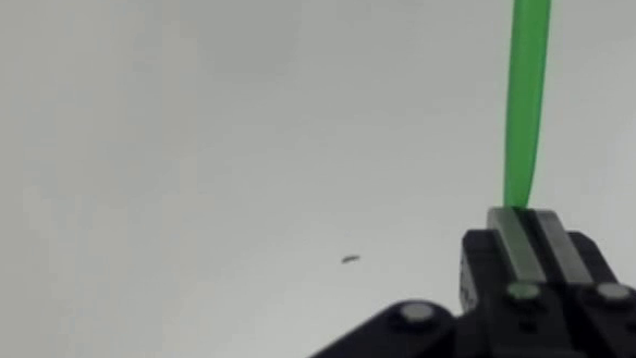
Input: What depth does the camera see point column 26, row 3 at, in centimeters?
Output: 26.9cm
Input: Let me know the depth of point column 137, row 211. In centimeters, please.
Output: 30.9cm
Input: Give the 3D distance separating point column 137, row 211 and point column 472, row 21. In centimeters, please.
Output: 15.3cm
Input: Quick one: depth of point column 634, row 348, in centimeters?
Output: 10.9cm
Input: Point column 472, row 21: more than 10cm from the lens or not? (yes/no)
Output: Yes
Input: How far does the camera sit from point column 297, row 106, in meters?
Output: 0.279m
